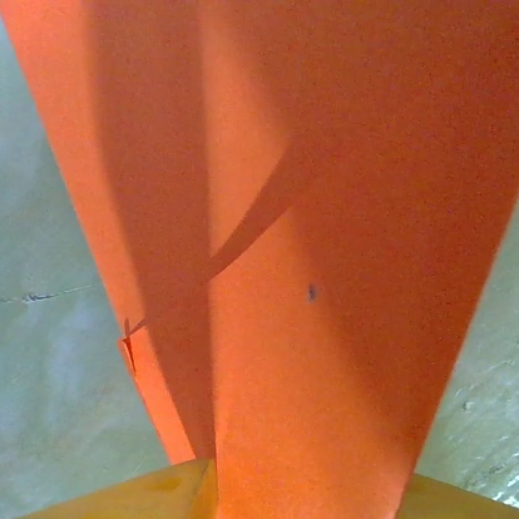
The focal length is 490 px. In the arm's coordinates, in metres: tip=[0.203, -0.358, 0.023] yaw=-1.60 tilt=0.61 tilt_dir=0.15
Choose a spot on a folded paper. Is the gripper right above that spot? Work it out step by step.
Folded paper: pixel (314, 251)
Spot straight below the gripper: (281, 454)
Error right in the picture ≈ 0.006 m
Error up in the picture ≈ 0.039 m
Picture right, in the arm's axes = (cos(yaw), sin(yaw)) = (cos(-1.60), sin(-1.60)) = (-0.029, -1.000)
Picture up, in the arm's axes = (-sin(yaw), cos(yaw)) = (1.000, -0.029)
Move = error right × picture right + error up × picture up = 0.006 × (-0.029, -1.000) + 0.039 × (1.000, -0.029) = (0.039, -0.007) m
Goal = tip + move = (0.203, -0.358) + (0.039, -0.007) = (0.242, -0.365) m
Distance to move = √(0.039² + (-0.007)²) = 0.040 m
Lined up (within 0.02 m)? 0.040 ≥ 0.02, so no
